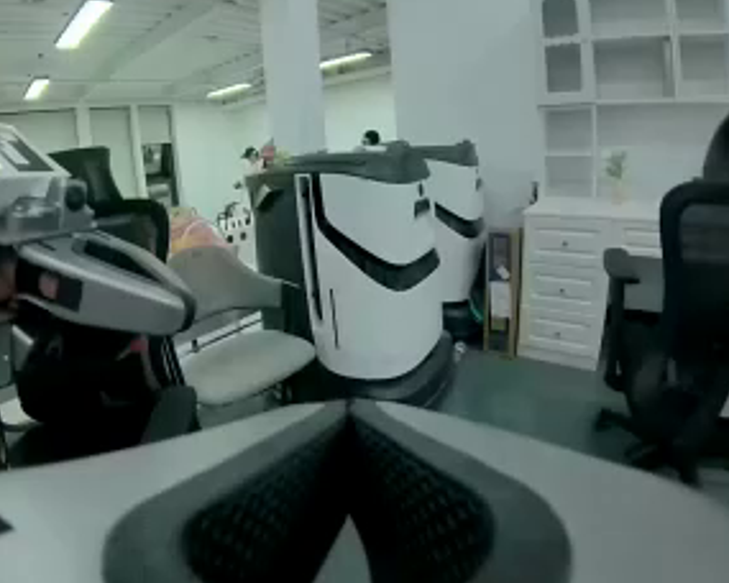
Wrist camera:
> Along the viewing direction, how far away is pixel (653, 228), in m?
About 1.39 meters.
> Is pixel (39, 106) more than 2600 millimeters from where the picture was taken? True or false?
True.
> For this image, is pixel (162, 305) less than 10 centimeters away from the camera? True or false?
False.
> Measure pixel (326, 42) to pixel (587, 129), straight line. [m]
About 3.51 meters.
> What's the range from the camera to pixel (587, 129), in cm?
About 171 centimeters.
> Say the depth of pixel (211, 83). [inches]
About 197 inches.
